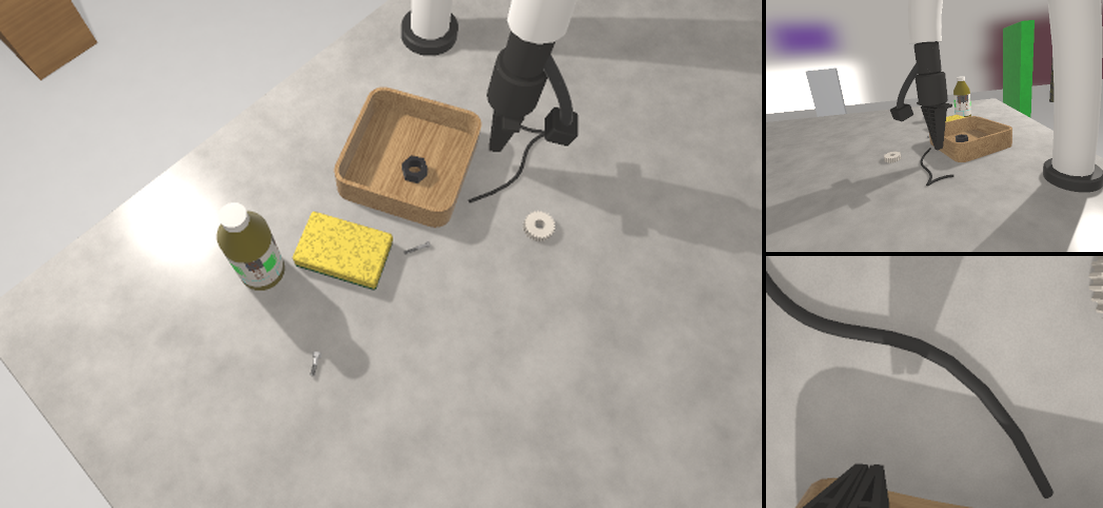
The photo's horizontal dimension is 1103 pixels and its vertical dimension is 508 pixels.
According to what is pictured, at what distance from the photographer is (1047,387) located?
0.115 meters

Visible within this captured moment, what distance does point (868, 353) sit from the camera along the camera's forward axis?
0.380 feet

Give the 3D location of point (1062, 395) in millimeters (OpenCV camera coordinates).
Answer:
(52, 6, 116)

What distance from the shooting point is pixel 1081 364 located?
112 mm

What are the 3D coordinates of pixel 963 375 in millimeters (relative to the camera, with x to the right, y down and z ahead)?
(10, -2, 110)

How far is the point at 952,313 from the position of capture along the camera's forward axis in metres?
0.109

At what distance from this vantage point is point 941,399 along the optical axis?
0.120m

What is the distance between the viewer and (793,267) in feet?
0.353

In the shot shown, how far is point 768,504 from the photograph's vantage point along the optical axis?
0.476ft

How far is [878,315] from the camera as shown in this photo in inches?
4.38

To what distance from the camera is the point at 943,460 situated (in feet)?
0.419
